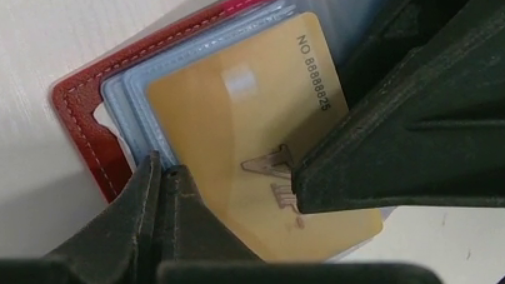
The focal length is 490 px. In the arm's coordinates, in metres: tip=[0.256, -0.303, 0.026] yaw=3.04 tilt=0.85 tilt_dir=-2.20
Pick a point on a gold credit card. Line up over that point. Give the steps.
Gold credit card: at (243, 111)
Going straight down, the gripper lands at: (154, 167)
Error right in the picture ~ 0.020 m
Error up in the picture ~ 0.019 m
Picture right, in the arm's axes = (cos(yaw), sin(yaw)) = (cos(3.04), sin(3.04)) = (-0.995, 0.101)
Picture up, in the arm's axes = (-sin(yaw), cos(yaw)) = (-0.101, -0.995)
Move = error right * picture right + error up * picture up = 0.020 * (-0.995, 0.101) + 0.019 * (-0.101, -0.995) = (-0.022, -0.017) m
New position = tip + move = (0.256, -0.303) + (-0.022, -0.017) = (0.234, -0.320) m
Length of the move = sqrt((-0.022)**2 + (-0.017)**2) = 0.028 m
Already lined up (within 0.02 m)? 0.028 >= 0.02, so no
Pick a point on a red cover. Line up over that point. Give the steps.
Red cover: at (76, 95)
Going straight down, the gripper lands at: (154, 167)
Error right in the picture ~ -0.026 m
Error up in the picture ~ 0.026 m
Picture right, in the arm's axes = (cos(yaw), sin(yaw)) = (cos(3.04), sin(3.04)) = (-0.995, 0.101)
Picture up, in the arm's axes = (-sin(yaw), cos(yaw)) = (-0.101, -0.995)
Move = error right * picture right + error up * picture up = -0.026 * (-0.995, 0.101) + 0.026 * (-0.101, -0.995) = (0.023, -0.028) m
New position = tip + move = (0.256, -0.303) + (0.023, -0.028) = (0.279, -0.331) m
Length of the move = sqrt(0.023**2 + (-0.028)**2) = 0.036 m
Already lined up (within 0.02 m)? 0.036 >= 0.02, so no
